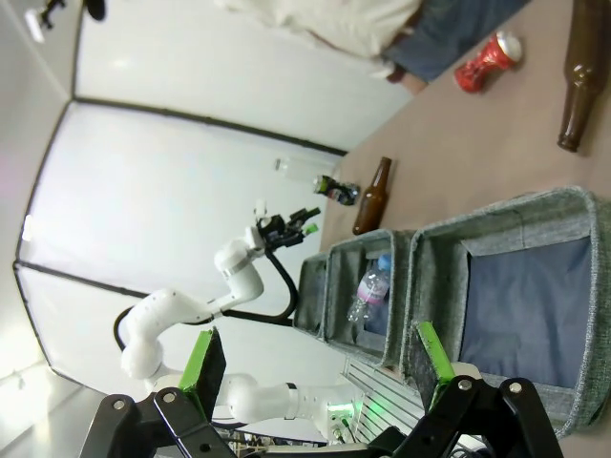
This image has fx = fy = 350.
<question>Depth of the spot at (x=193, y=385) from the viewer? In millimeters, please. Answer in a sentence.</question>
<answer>The spot at (x=193, y=385) has a depth from the camera of 99 mm.</answer>
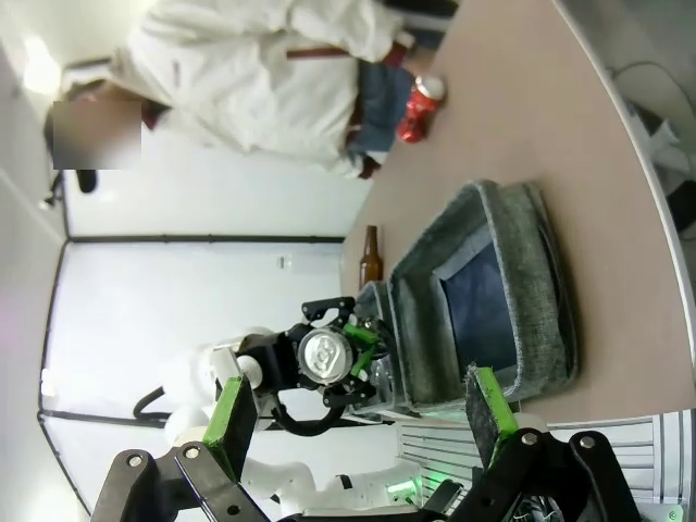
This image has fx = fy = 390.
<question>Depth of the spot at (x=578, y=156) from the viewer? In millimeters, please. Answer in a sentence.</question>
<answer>The spot at (x=578, y=156) has a depth from the camera of 322 mm.</answer>
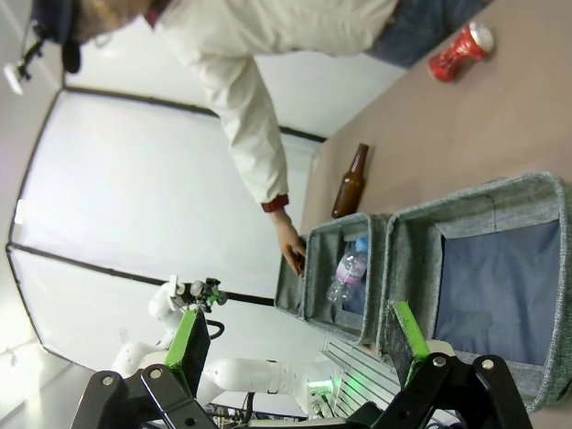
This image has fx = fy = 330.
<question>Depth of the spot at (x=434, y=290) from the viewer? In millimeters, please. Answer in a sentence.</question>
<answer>The spot at (x=434, y=290) has a depth from the camera of 447 mm.</answer>
